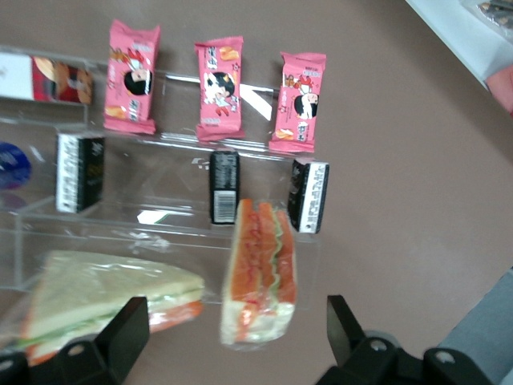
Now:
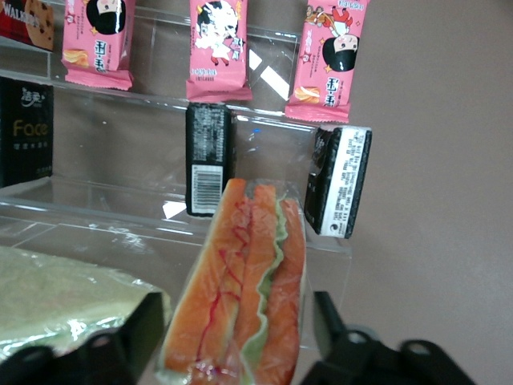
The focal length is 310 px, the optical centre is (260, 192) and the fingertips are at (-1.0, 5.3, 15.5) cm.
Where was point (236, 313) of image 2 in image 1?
[261, 274]
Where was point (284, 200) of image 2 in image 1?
[277, 211]
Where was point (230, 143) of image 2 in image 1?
[238, 175]
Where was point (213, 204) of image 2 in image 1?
[229, 216]
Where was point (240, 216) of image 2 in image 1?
[253, 223]
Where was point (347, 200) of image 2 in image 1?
[315, 208]
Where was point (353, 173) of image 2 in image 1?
[318, 191]
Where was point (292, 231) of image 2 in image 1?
[284, 230]
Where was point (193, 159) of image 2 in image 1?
[215, 187]
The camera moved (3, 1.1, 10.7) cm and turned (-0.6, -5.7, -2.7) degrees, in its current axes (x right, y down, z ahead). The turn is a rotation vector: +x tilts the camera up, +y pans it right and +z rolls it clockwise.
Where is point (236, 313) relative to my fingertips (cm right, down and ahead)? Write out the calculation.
Match in image 1: (261, 274)
Lens distortion: small
Without the rotation = (261, 274) rotated by (0.6, 5.7, 2.7) degrees = (288, 272)
Parallax in x = 288 - 236 = 52 px
Pixels from centre = 288 - 260 = 28 px
Depth = (focal length * move right - pixels from centre * move ahead) / parallax = (310 * 3 - 28 * 10.7) / 52 = (930 - 299.6) / 52 = 630.4 / 52 = 12.1 cm
Right of the camera = (x - centre x) * depth / focal length = (236 - 260) * 12.1 / 310 = -0.9 cm
Down from the camera = (y - centre y) * depth / focal length = (313 - 192) * 12.1 / 310 = 4.7 cm
Offset = (right, down, depth) - fingertips = (-0.9, 4.7, 12.1) - (-1.0, 5.3, 15.5) = (0.1, -0.6, -3.4) cm
Between the fingers? maybe
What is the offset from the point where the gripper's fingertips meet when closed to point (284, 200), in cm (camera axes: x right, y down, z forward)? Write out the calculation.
Match in image 1: (277, 211)
Lens distortion: small
Without the rotation = (277, 211) rotated by (0.6, 5.7, 2.7) degrees = (307, 209)
Parallax in x = 307 - 284 = 23 px
Pixels from centre = 307 - 260 = 47 px
Depth = (focal length * move right - pixels from centre * move ahead) / parallax = (310 * 3 - 47 * 10.7) / 23 = (930 - 502.9) / 23 = 427.1 / 23 = 18.6 cm
Right of the camera = (x - centre x) * depth / focal length = (284 - 260) * 18.6 / 310 = 1.4 cm
Down from the camera = (y - centre y) * depth / focal length = (200 - 192) * 18.6 / 310 = 0.5 cm
Offset = (right, down, depth) - fingertips = (1.4, 0.5, 18.6) - (-1.0, 5.3, 15.5) = (2.4, -4.8, 3.1) cm
Between the fingers? no
